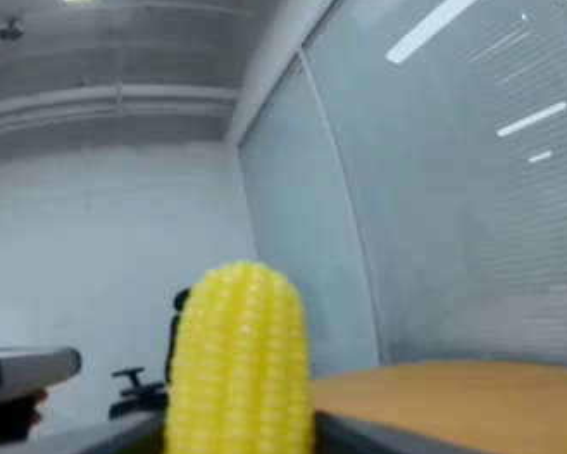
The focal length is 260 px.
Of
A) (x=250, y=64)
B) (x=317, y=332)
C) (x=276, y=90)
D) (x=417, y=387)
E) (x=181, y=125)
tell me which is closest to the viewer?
(x=417, y=387)

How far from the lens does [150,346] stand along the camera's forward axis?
1637 millimetres

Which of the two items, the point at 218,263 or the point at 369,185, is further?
the point at 218,263

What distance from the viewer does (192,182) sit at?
2.196 meters

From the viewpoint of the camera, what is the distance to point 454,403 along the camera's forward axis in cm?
46.7

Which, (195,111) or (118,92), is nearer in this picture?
(118,92)

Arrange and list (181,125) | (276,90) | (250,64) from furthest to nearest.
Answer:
(181,125) → (250,64) → (276,90)

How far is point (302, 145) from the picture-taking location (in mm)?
1510

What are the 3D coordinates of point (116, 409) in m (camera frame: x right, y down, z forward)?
(-1.064, 1.146, 1.174)

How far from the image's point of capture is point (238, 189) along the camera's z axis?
2.325 m

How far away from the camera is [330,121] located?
1.298 meters

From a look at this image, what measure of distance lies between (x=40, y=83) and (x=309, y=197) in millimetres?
2542

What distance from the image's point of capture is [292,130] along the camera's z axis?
159.0 cm

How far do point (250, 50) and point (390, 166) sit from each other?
1554 mm

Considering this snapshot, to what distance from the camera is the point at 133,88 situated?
5.514 feet

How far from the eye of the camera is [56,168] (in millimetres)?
1717

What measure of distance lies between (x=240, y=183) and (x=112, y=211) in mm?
1102

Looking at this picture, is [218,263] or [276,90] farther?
[218,263]

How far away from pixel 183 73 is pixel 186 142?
28.78 inches

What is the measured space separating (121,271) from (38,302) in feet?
2.315

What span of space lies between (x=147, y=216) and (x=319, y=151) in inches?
55.67

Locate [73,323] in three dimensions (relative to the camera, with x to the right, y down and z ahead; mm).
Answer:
(-1544, 649, 1434)

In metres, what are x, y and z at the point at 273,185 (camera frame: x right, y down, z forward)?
(-0.068, -0.286, 1.831)
